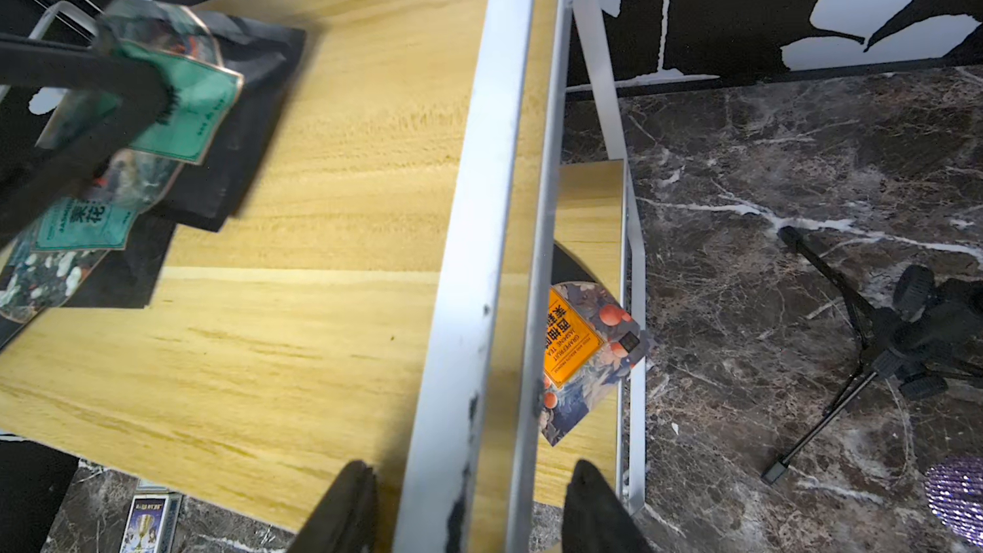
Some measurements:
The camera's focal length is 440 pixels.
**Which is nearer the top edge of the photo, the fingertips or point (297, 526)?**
the fingertips

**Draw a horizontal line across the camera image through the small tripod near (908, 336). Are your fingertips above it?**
no

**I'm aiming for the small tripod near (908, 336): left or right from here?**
right

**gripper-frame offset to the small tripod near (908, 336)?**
right: 264 mm; down: 84 mm; forward: 147 mm

